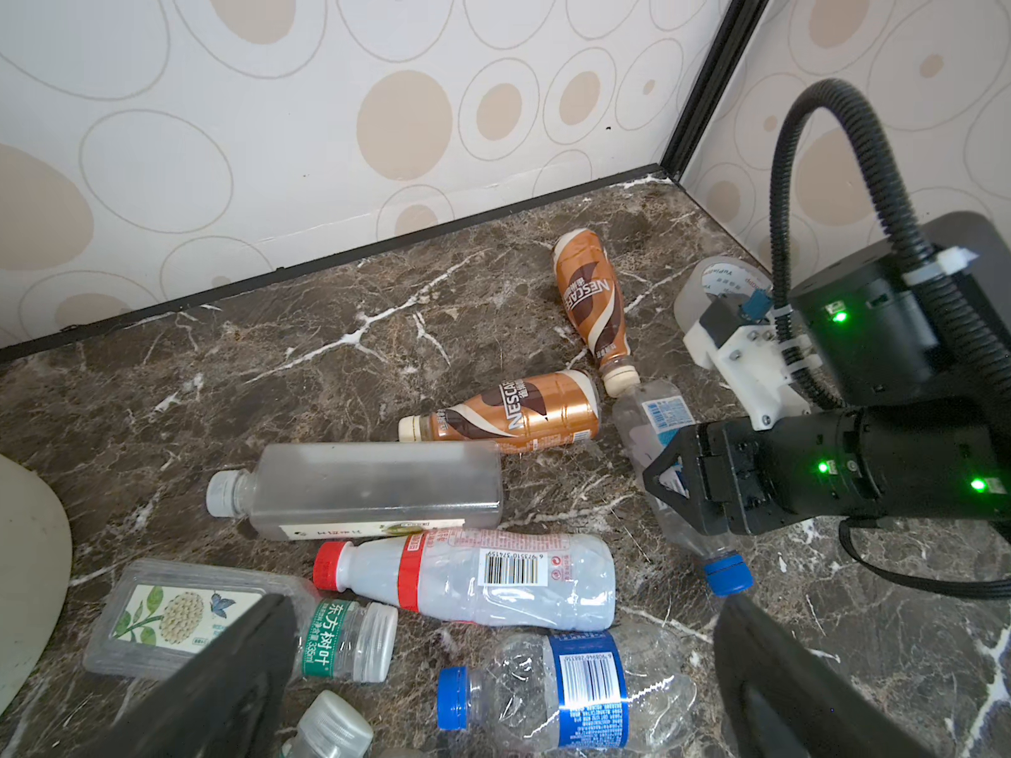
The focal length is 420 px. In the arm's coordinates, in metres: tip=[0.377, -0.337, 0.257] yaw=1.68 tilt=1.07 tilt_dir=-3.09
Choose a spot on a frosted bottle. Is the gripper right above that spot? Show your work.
Frosted bottle: pixel (490, 577)
Spot straight below the gripper: (460, 668)
Gap right in the picture ≈ 0.016 m
Gap up in the picture ≈ 0.046 m
Picture right, in the arm's axes = (cos(yaw), sin(yaw)) = (cos(1.68), sin(1.68)) = (-0.109, 0.994)
Picture up, in the arm's axes = (-sin(yaw), cos(yaw)) = (-0.994, -0.109)
Move = gap right × picture right + gap up × picture up = 0.016 × (-0.109, 0.994) + 0.046 × (-0.994, -0.109) = (-0.047, 0.011) m
New position = tip + move = (0.377, -0.337) + (-0.047, 0.011) = (0.330, -0.326) m
Distance to move = √((-0.047)² + 0.011²) = 0.048 m
Lined up (within 0.02 m)? 0.048 ≥ 0.02, so no
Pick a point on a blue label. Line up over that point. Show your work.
Blue label: pixel (594, 712)
Spot straight below the gripper: (460, 668)
Gap right in the picture ≈ 0.078 m
Gap up in the picture ≈ -0.021 m
Picture right, in the arm's axes = (cos(yaw), sin(yaw)) = (cos(1.68), sin(1.68)) = (-0.109, 0.994)
Picture up, in the arm's axes = (-sin(yaw), cos(yaw)) = (-0.994, -0.109)
Move = gap right × picture right + gap up × picture up = 0.078 × (-0.109, 0.994) + (-0.021) × (-0.994, -0.109) = (0.012, 0.080) m
New position = tip + move = (0.377, -0.337) + (0.012, 0.080) = (0.389, -0.257) m
Distance to move = √(0.012² + 0.080²) = 0.081 m
Lined up already (within 0.02 m)? 0.081 ≥ 0.02, so no
